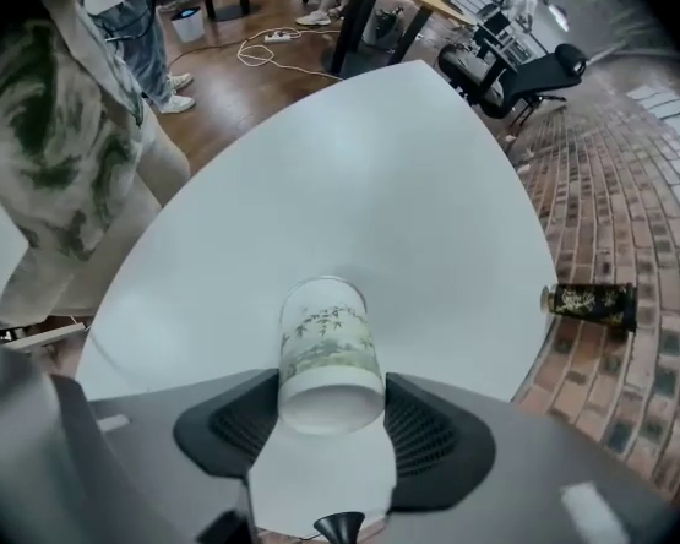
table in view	YES.
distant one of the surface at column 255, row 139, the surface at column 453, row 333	The surface at column 453, row 333.
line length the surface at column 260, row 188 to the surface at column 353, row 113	14 cm.
